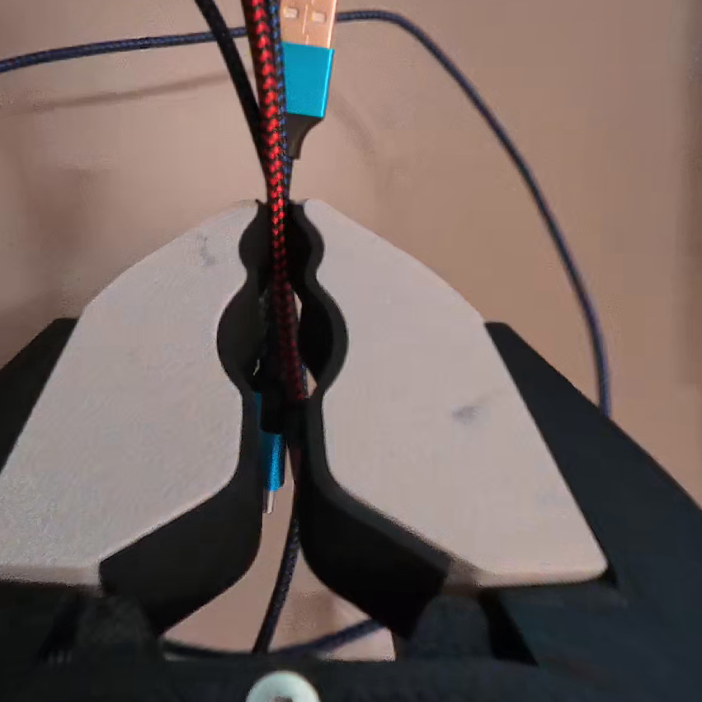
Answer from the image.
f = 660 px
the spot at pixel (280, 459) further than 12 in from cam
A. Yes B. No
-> B
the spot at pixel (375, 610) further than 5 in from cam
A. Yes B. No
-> B
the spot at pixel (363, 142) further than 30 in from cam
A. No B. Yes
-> A
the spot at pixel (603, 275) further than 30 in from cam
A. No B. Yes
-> A
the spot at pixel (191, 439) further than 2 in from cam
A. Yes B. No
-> A
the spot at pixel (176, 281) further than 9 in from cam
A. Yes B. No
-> B
